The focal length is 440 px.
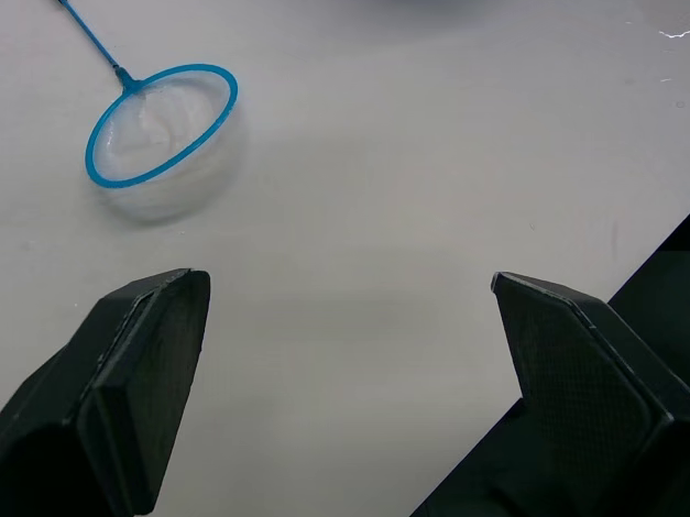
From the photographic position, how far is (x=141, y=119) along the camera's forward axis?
0.199 meters

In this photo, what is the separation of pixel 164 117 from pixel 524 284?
0.590 feet

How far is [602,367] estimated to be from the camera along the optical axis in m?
0.063

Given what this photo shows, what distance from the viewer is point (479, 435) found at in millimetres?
128

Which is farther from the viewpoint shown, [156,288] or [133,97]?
[133,97]

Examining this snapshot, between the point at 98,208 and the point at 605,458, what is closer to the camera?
the point at 605,458

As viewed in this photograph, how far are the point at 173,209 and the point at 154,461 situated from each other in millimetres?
134

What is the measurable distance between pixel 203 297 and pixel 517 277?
6.7 centimetres

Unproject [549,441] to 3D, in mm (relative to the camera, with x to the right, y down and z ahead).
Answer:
(36, 32, 75)

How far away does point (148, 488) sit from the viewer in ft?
0.214

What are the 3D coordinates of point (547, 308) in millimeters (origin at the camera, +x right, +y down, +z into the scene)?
(35, 9, 75)

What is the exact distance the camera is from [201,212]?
18.0 cm

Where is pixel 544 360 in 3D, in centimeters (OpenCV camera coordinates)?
(3.5, 1.8, 7.7)

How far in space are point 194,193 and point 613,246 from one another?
172 millimetres

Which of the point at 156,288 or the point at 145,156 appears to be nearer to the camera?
the point at 156,288

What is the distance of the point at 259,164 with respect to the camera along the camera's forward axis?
186 mm

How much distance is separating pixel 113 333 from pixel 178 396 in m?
0.021

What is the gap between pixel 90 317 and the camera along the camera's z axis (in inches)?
2.59

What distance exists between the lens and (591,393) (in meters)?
0.065

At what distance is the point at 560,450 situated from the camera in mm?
72

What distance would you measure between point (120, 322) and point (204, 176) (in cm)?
13.3
